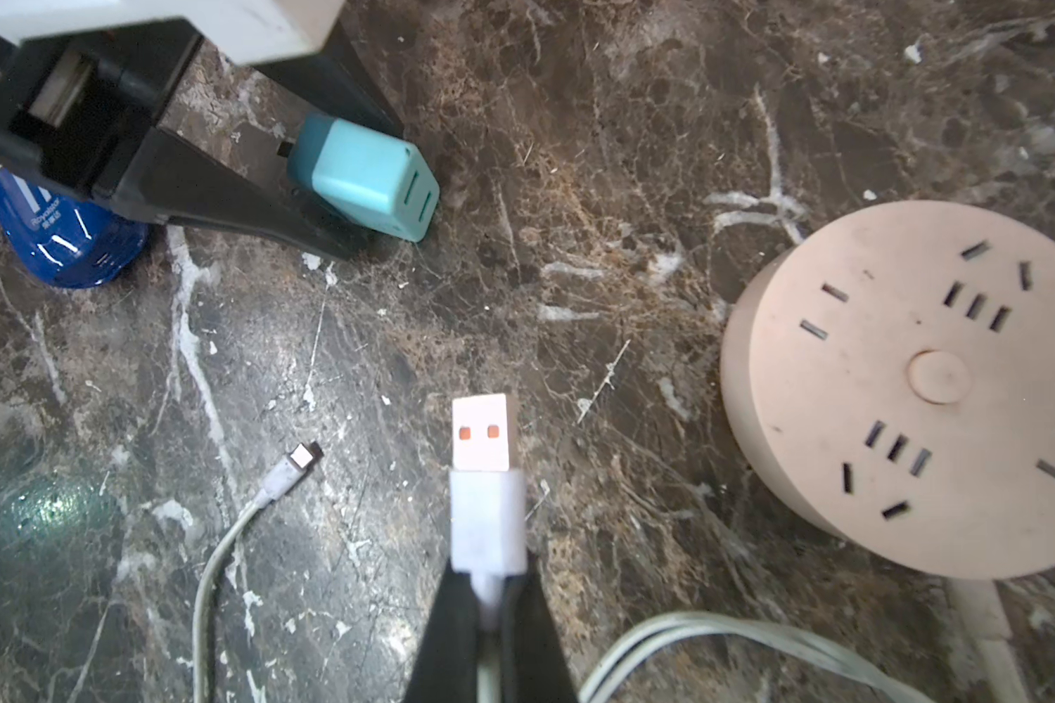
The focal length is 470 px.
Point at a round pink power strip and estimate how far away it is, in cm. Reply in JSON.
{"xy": [937, 377], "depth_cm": 13.3}
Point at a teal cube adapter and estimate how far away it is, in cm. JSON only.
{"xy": [366, 170], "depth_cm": 16.5}
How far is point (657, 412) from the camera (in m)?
0.173
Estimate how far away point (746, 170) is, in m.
0.183
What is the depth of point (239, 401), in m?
0.203
